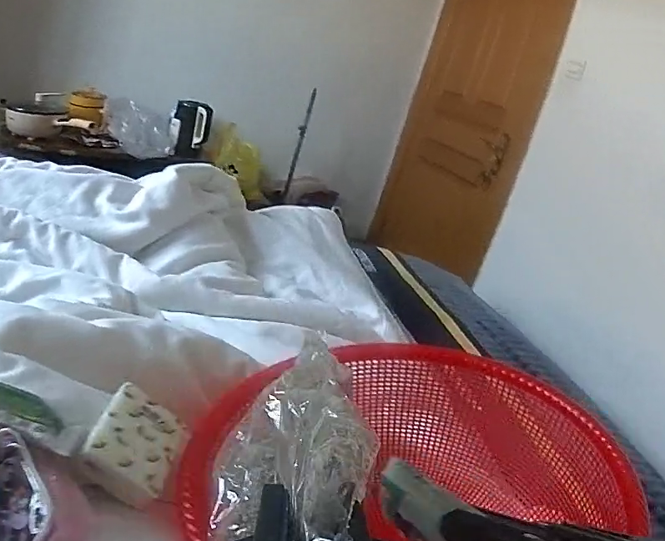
Question: Depth estimate for the spot at pixel (301,2), please.
Answer: About 2.30 meters.

Question: Depth to the spot at pixel (68,194), please.
Answer: Roughly 0.75 meters.

Question: For my depth test, please say which of the spot at pixel (415,112) and the spot at pixel (489,446) is the farther object.
Answer: It's the spot at pixel (415,112).

Question: How much distance lies between the spot at pixel (68,194) and the spot at pixel (410,429), point to point?
Answer: Just about 0.64 meters.

Question: Roughly how far is the spot at pixel (415,112) from the spot at pixel (27,4) in the actual scene?
Answer: 2.06 meters

Question: What's the straight distance from the spot at pixel (301,2) over to the spot at pixel (489,446)?
Answer: The distance is about 2.41 meters.

Question: Camera distance of the spot at pixel (499,204)?
Answer: Its depth is about 2.04 meters.

